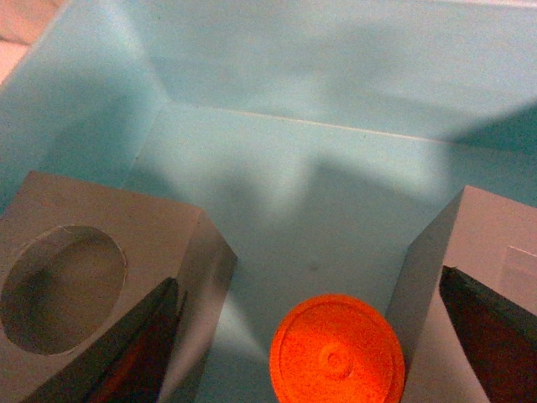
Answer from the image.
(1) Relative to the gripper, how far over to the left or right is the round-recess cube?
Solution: Taken left-right from the claw, the round-recess cube is located 0.088 m left.
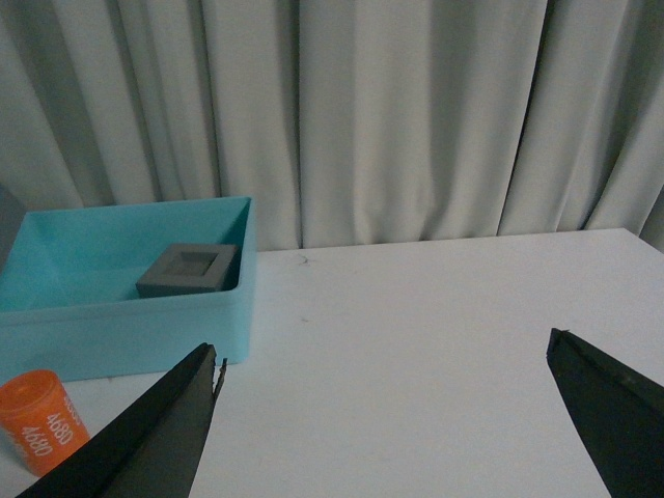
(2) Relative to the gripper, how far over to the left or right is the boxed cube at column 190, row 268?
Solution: Taken left-right from the claw, the boxed cube at column 190, row 268 is located 0.175 m left.
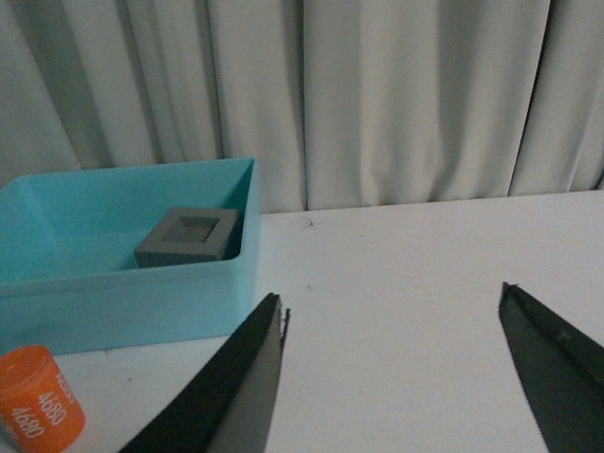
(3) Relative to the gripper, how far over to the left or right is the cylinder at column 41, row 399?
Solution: Taken left-right from the claw, the cylinder at column 41, row 399 is located 0.229 m left.
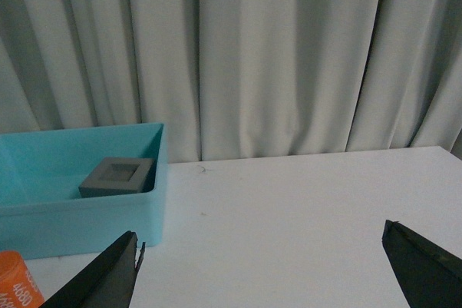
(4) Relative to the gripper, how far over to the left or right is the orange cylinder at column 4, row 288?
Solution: Taken left-right from the claw, the orange cylinder at column 4, row 288 is located 0.235 m left.
